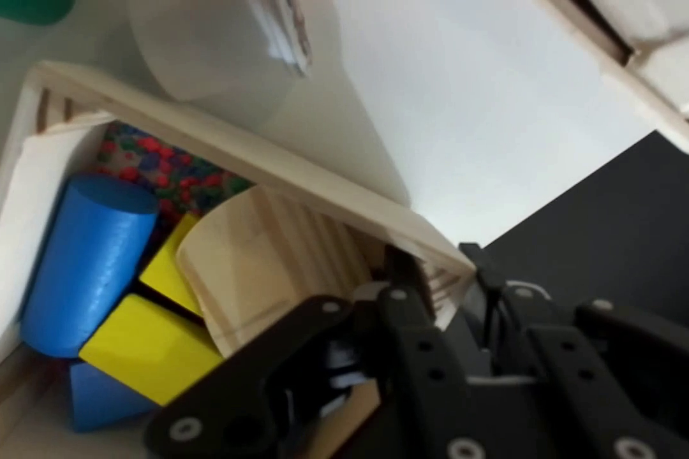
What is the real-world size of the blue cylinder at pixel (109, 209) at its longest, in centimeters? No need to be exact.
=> It's 7 centimeters long.
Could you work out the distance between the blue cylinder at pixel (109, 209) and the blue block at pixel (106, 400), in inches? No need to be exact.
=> Looks like 3 inches.
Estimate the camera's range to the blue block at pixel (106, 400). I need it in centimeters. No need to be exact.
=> About 20 centimeters from the camera.
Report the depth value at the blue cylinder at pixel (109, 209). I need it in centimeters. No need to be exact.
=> It's roughly 16 centimeters from the lens.
